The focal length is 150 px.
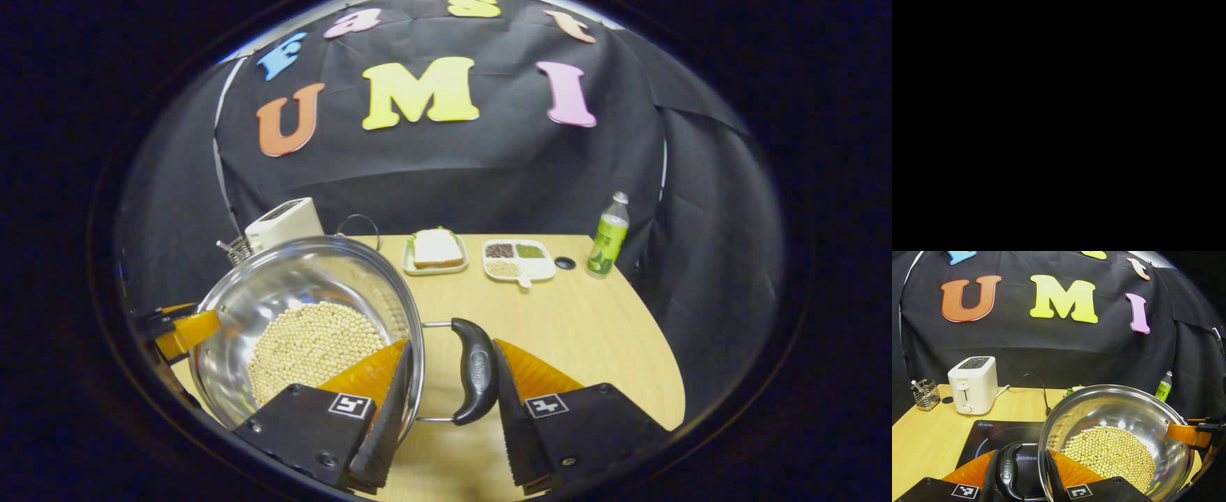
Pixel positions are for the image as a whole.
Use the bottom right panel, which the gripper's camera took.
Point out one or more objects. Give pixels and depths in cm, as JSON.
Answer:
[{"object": "induction cooktop", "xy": [991, 438], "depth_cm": 29.0}]

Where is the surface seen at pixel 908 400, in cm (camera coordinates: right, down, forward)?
(-86.7, 14.0, 48.3)

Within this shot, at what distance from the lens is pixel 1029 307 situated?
664 millimetres

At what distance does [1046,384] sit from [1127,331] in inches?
25.51

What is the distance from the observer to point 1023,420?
45.4 cm

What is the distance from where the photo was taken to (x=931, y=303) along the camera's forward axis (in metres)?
0.450

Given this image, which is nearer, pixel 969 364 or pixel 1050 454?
pixel 1050 454

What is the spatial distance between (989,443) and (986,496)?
0.267 meters

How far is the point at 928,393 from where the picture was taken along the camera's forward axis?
0.365 metres

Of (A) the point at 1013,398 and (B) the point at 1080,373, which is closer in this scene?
(A) the point at 1013,398

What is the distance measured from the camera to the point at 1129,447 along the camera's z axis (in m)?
0.216

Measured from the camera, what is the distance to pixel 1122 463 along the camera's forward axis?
0.181 metres

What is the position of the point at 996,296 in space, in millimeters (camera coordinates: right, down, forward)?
(-290, -484, 591)

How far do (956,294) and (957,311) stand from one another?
0.127m

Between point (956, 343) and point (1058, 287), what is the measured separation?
656 millimetres

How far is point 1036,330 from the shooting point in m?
0.709

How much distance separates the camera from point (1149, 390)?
1027 millimetres

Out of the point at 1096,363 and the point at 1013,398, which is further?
the point at 1096,363
